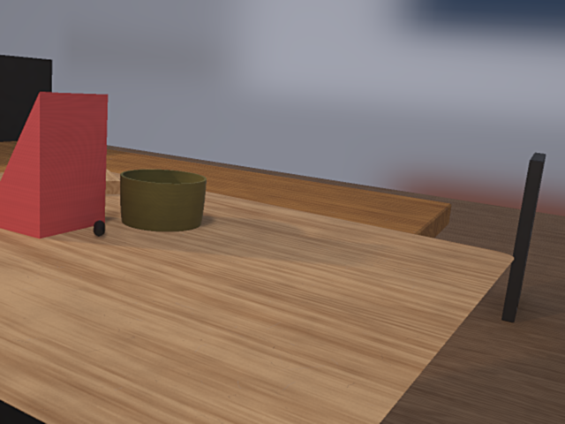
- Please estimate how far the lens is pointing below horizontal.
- 12°
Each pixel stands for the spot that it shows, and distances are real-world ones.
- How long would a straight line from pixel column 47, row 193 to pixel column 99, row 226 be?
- 1.9 inches
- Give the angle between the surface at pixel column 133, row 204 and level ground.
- 87°
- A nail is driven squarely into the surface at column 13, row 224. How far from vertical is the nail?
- 90°
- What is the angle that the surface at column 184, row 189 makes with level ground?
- 90°
